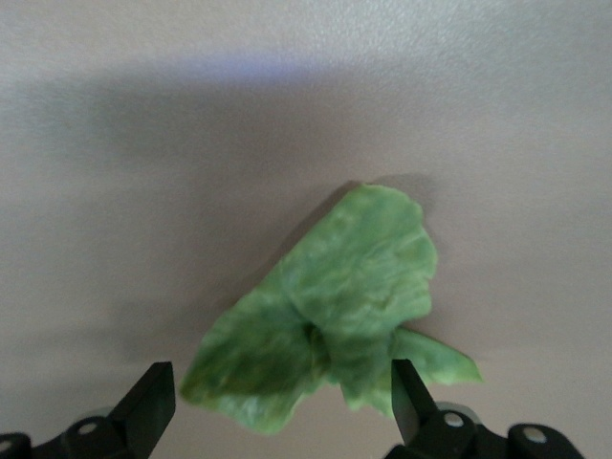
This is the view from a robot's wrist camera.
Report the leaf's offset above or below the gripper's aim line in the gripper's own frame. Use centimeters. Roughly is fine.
In the tool frame, the up-or-down offset from the tool line to the leaf is 4 centimetres up.

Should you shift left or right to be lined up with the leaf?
To reach the leaf, the hand has to go right.

